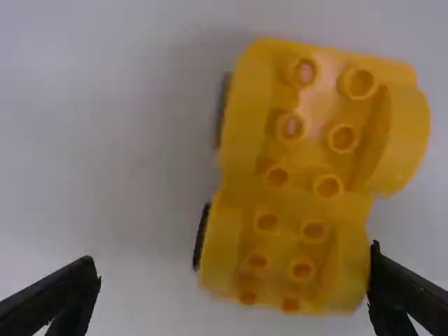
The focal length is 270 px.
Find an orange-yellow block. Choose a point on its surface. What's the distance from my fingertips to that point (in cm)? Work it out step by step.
Where the fingertips would meet: at (231, 269), depth ≈ 9.5 cm
Orange-yellow block: at (325, 127), depth ≈ 7.5 cm
Forward = object depth − fingertip depth = 7.5 − 9.5 = -2.0 cm
Right of the fingertips ≈ 2.6 cm
Down from the fingertips ≈ -4.6 cm
Straight-line distance = √(forward² + right² + down²) = √((-2.0)² + 2.6² + (-4.6)²) = 5.6 cm
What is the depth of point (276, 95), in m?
0.073
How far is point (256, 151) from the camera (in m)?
0.076
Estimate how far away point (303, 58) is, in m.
0.069
